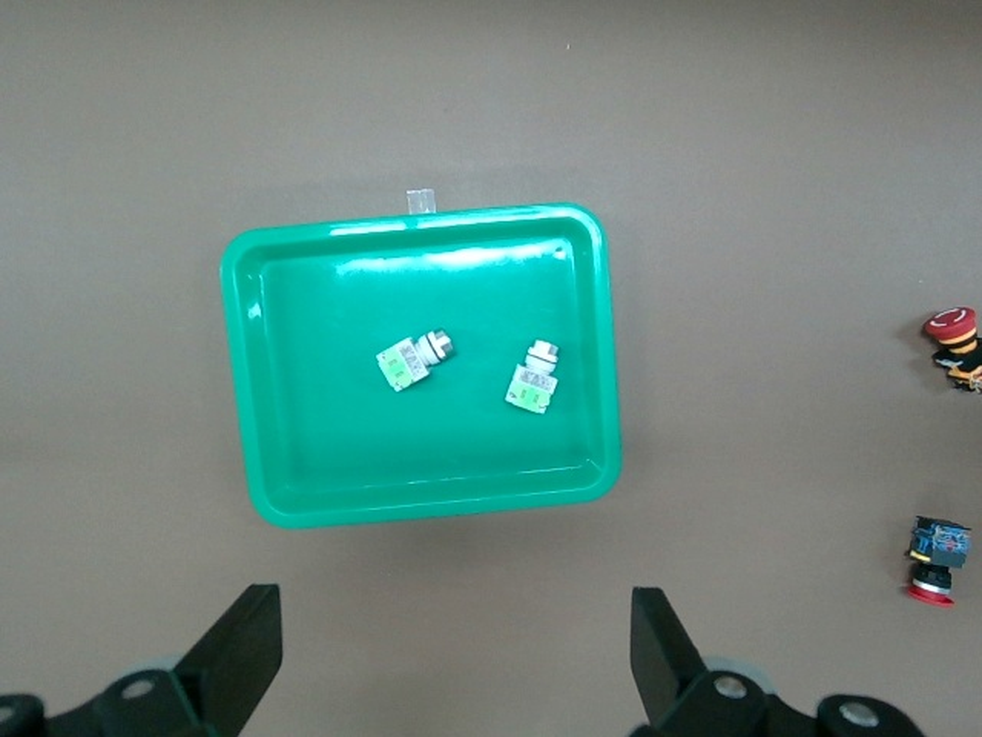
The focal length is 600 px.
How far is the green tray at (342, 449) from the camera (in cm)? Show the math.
Physical size ≈ 33.1 cm
Edge pixels: (235, 383), (614, 348)
Size in pixels = √((614 - 235)² + (383 - 348)²) = 381 px
Distance = focal length × physical size / size in pixels = 600 × 33.1 / 381 = 52.1 cm
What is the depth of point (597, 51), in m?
0.524
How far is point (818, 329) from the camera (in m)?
0.557
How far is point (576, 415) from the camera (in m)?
0.555
